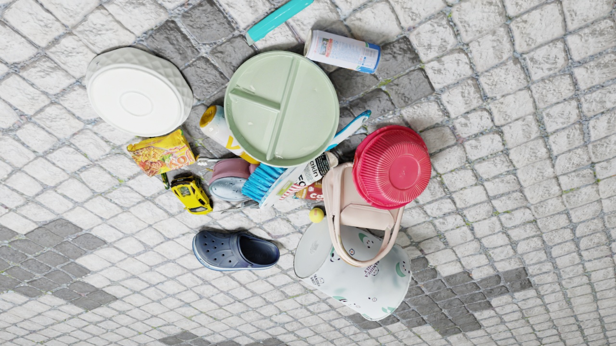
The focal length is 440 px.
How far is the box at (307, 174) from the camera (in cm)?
99.5
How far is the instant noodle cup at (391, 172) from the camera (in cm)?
95.9
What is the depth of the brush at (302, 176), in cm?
92.8
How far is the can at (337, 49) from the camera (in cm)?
80.3
